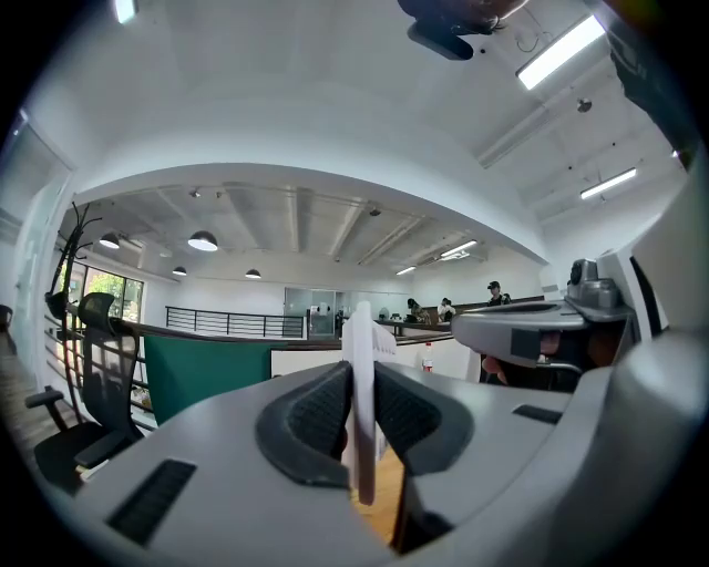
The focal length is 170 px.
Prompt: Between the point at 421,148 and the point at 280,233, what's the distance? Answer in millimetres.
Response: A string stretched from the point at 421,148 to the point at 280,233 would measure 4288 millimetres.

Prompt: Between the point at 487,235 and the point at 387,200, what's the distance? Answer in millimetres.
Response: A string stretched from the point at 487,235 to the point at 387,200 would measure 1496 millimetres.

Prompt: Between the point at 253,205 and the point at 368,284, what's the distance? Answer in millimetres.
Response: A string stretched from the point at 253,205 to the point at 368,284 would measure 4465 millimetres.

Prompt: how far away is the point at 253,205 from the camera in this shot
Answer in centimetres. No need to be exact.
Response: From the lens, the point at 253,205 is about 328 centimetres away.

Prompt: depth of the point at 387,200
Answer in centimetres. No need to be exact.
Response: Along the camera's viewing axis, the point at 387,200 is 135 centimetres out.

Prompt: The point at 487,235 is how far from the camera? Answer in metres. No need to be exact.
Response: The camera is separated from the point at 487,235 by 1.77 metres.

